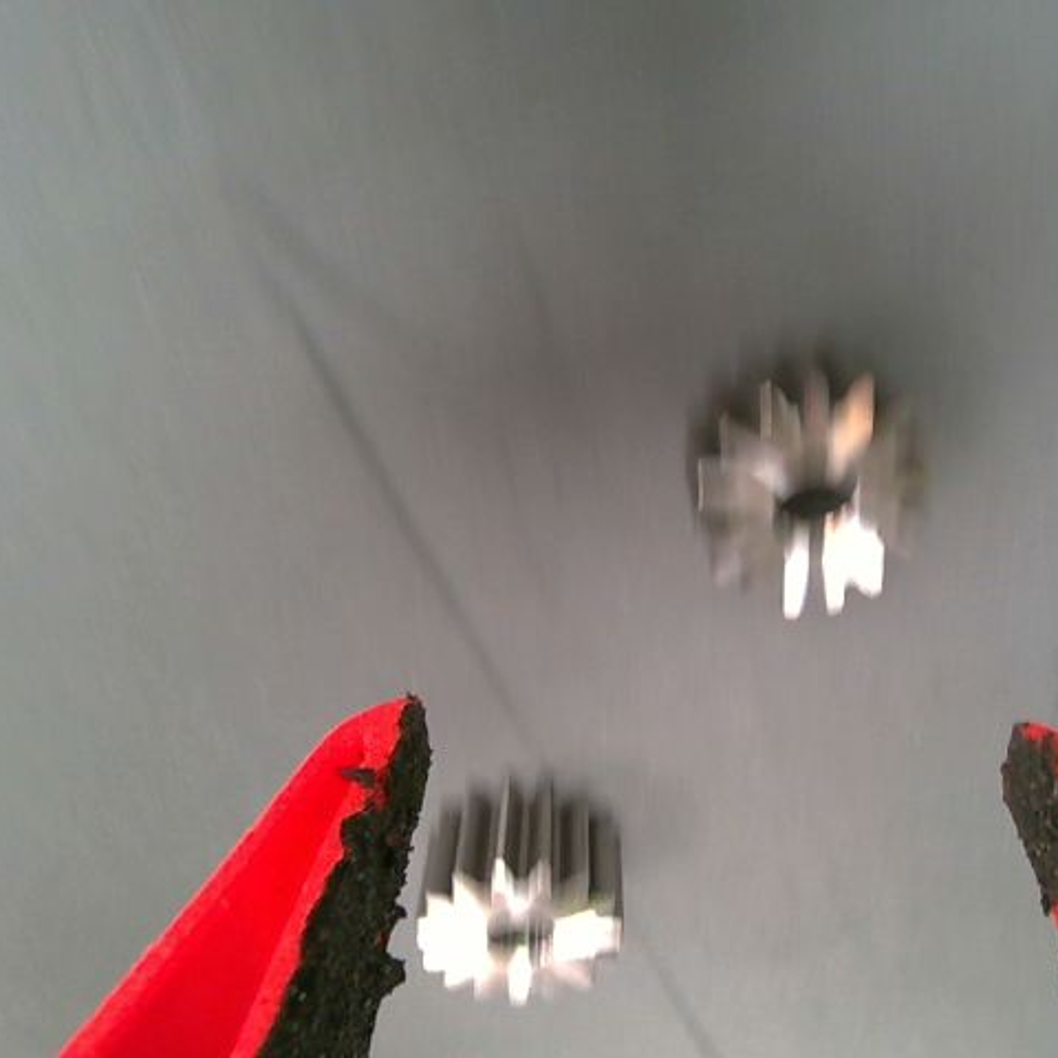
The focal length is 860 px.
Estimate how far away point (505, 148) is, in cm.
14.4
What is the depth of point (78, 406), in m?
0.163
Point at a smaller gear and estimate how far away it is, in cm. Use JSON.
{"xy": [805, 490], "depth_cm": 18.2}
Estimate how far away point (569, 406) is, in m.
0.169
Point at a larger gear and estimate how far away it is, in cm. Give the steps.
Position in the image: (516, 904)
Edges: (422, 889), (620, 889)
Size in the image = 620 − 422 = 198 px
Real size ≈ 5.0 cm
Depth = focal length × real size / size in the image = 860 × 5.0 / 198 = 21.7 cm
